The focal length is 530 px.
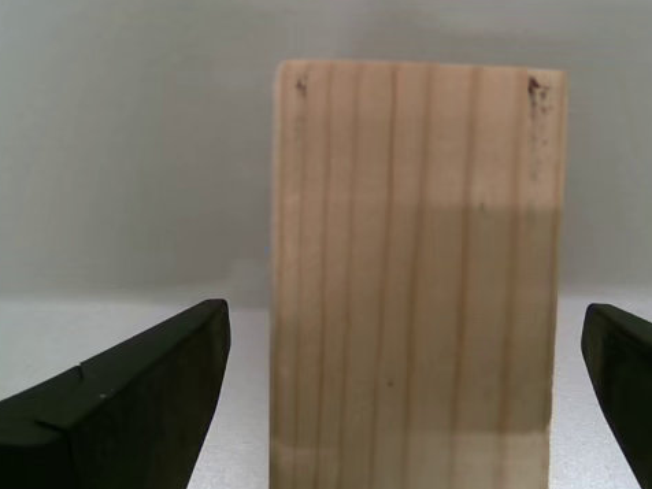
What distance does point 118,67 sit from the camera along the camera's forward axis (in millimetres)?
123

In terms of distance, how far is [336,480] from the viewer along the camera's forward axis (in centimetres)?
6.9

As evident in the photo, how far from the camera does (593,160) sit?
121mm

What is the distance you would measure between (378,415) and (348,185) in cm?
2.9

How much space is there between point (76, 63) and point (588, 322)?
124 mm

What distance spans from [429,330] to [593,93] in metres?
0.086

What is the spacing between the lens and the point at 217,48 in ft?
0.400

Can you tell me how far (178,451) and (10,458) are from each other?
0.122 feet

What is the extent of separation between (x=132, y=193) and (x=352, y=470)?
0.280 feet

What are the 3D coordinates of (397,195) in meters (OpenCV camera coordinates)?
(0.009, -0.006, 0.065)

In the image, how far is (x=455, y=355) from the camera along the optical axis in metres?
0.067

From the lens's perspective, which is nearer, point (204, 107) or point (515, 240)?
point (515, 240)

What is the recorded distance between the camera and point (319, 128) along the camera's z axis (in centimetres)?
6.5

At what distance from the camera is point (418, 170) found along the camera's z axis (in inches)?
2.55

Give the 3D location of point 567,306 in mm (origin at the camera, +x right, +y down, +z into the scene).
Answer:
(58, 15, 126)

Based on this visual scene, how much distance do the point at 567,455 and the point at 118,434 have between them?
0.360ft

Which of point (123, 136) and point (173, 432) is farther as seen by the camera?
point (123, 136)

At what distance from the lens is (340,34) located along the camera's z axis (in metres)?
0.120

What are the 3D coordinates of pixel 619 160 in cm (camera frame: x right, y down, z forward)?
(6.9, -2.0, 12.1)

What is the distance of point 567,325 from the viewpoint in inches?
4.99
